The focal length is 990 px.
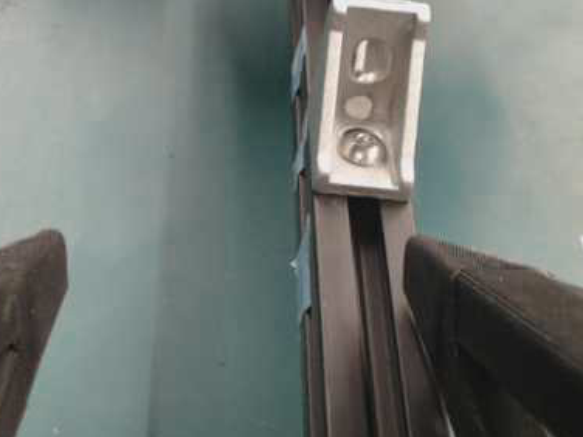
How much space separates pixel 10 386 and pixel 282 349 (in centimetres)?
8.3

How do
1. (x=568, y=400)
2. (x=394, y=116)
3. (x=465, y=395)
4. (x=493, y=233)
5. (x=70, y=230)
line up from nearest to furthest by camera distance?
(x=568, y=400), (x=465, y=395), (x=394, y=116), (x=70, y=230), (x=493, y=233)

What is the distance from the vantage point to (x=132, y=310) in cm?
21.2

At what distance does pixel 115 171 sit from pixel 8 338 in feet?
0.372

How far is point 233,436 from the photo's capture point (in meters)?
0.194

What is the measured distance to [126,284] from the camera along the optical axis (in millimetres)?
217

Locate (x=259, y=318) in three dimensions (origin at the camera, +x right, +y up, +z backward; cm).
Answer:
(-0.7, -2.2, -21.7)

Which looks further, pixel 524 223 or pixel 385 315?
pixel 524 223

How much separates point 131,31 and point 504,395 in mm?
183

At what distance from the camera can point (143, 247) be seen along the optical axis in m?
0.226

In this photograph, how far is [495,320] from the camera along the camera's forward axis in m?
0.129

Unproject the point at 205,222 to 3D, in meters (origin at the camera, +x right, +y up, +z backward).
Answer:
(-0.021, -0.001, -0.235)

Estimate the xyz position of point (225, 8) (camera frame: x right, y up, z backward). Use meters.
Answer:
(-0.020, 0.065, -0.303)

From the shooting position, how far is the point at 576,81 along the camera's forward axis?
30.3cm

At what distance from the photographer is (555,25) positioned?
32.5 centimetres

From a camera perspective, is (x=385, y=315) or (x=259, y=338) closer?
(x=385, y=315)

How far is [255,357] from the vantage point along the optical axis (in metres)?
0.209

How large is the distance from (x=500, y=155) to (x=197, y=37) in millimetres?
93

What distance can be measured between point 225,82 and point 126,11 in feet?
0.142

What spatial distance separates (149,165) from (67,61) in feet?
0.157

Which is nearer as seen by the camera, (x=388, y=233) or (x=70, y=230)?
(x=388, y=233)

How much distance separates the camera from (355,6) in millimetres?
190

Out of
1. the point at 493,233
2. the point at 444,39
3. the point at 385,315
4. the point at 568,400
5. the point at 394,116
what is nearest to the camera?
the point at 568,400
